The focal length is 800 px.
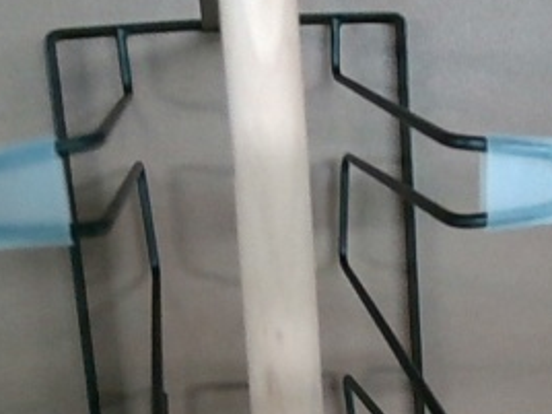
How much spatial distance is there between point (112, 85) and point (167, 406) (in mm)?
129

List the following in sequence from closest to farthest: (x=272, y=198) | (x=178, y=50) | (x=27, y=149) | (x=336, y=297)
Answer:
1. (x=272, y=198)
2. (x=27, y=149)
3. (x=178, y=50)
4. (x=336, y=297)

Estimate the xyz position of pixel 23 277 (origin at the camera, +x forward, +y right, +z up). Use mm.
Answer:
(317, -96, -27)

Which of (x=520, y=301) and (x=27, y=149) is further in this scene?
(x=520, y=301)

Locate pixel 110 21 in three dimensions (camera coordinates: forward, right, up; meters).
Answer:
(0.306, -0.061, 0.069)

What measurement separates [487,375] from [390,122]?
4.65 inches

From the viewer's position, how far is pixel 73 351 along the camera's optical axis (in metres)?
0.322

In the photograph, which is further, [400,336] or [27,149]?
[400,336]

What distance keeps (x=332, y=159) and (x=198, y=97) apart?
0.058m

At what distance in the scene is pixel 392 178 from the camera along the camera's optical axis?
1.034ft

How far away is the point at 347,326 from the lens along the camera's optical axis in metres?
0.331

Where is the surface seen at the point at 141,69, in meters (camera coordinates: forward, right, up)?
(0.309, -0.050, 0.052)

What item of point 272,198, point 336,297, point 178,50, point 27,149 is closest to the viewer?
point 272,198

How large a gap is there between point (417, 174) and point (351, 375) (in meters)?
0.089

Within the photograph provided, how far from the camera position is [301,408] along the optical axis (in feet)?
0.462

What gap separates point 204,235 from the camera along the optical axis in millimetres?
319

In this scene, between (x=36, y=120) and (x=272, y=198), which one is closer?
(x=272, y=198)

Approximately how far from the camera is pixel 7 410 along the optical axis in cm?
32.4

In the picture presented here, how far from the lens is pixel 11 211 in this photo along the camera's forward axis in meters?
0.159

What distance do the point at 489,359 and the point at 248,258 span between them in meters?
0.228

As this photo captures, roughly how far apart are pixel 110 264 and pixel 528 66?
0.186 meters

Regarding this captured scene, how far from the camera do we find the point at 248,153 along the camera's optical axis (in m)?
0.136

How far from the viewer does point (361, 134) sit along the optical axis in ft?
1.050
